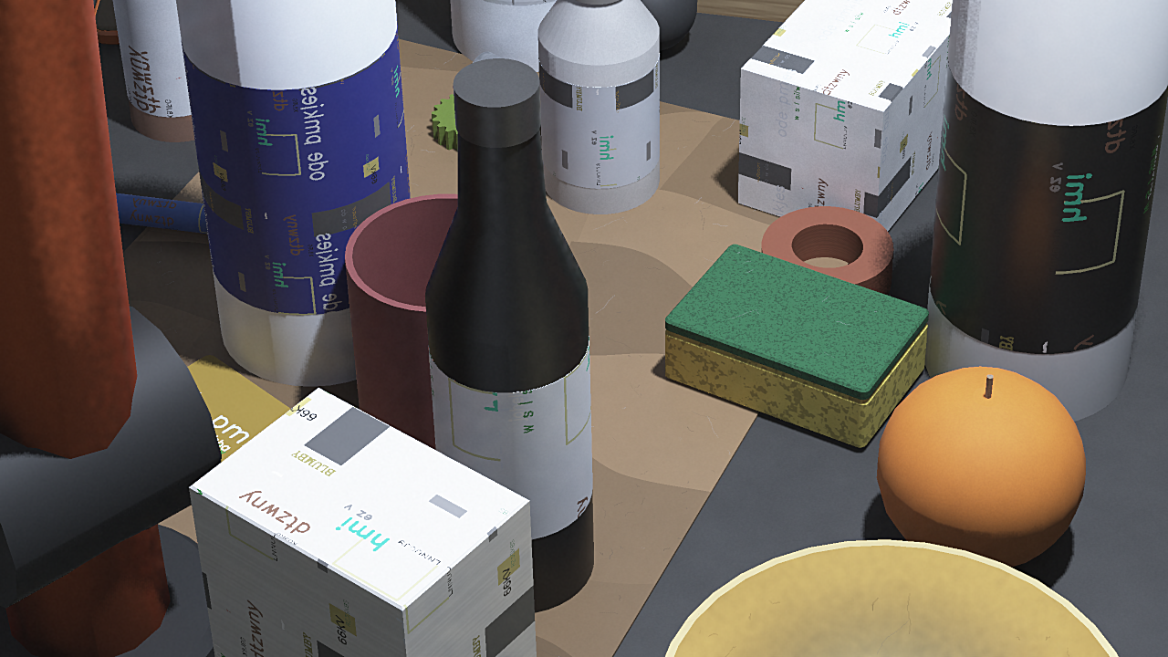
Out of the bottle at [514, 328] and the box at [845, 108], which is closer in?
the bottle

Camera distance of the sponge at [796, 344]? Round it.
~112 cm

Measure the sponge at [796, 344] to the box at [845, 108], straight line. Round it.
~13 cm

Next: depth of the spot at [561, 182] minus depth of the spot at [1054, 485]. Round it.
~22 cm

Which one is more in the foreground, the spot at [903, 149] or the spot at [396, 466]?
the spot at [396, 466]

